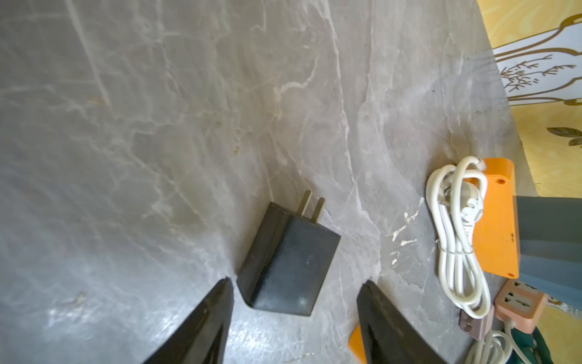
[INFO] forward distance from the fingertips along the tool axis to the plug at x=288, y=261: 18 millimeters
